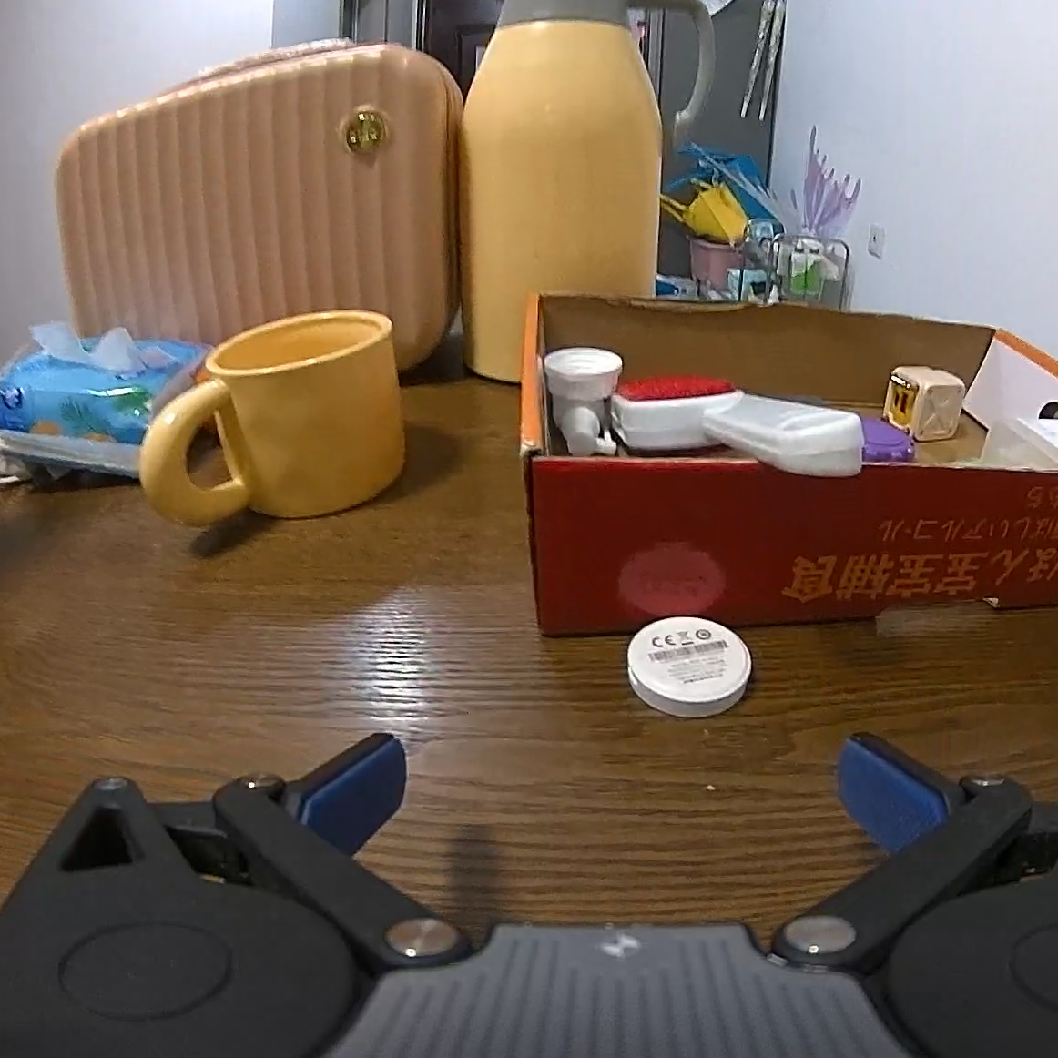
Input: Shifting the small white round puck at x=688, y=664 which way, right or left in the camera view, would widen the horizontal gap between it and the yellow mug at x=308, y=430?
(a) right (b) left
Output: a
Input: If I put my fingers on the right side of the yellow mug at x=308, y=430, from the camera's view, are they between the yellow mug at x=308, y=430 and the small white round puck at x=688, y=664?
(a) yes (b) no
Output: a
